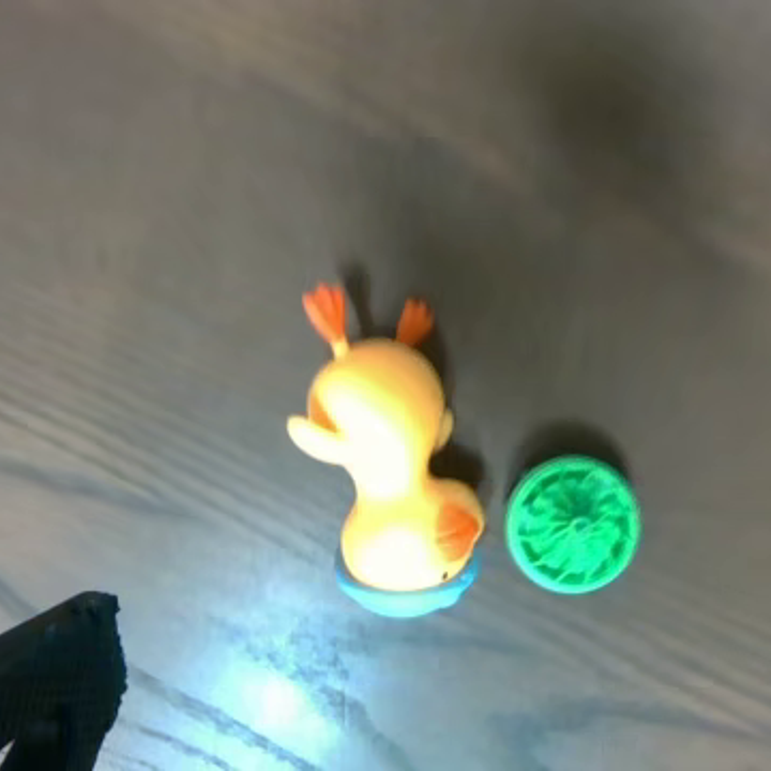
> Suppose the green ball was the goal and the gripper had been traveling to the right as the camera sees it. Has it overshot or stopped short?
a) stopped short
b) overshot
a) stopped short
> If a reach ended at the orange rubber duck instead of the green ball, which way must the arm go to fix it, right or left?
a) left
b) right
b) right
